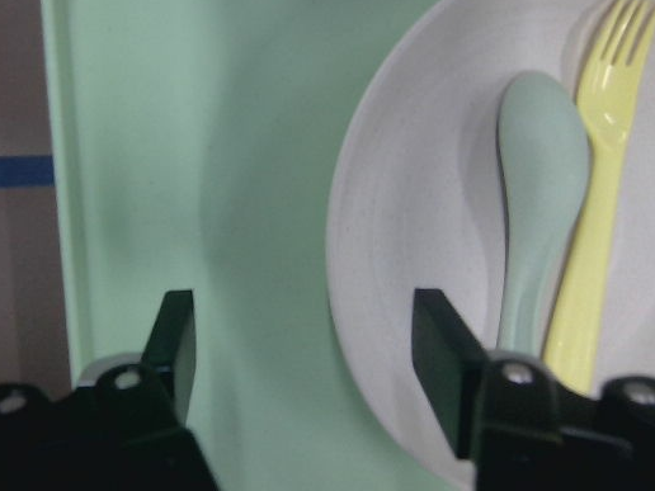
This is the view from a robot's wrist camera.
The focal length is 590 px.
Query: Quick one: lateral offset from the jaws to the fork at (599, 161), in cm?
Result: right 11.5 cm
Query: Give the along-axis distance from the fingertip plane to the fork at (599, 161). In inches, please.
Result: approximately 3.0 in
